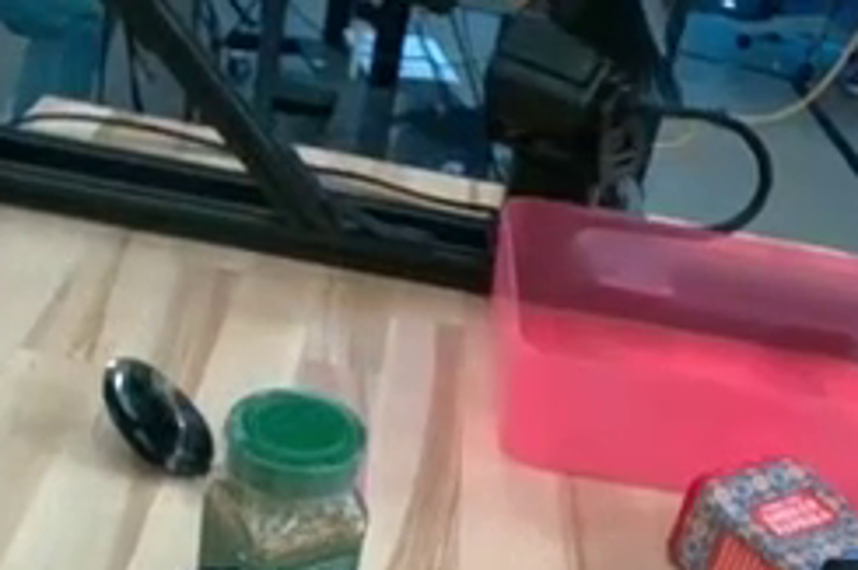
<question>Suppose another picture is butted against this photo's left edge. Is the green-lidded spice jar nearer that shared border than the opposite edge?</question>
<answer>yes</answer>
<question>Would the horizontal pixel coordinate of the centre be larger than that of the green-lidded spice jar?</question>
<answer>yes</answer>
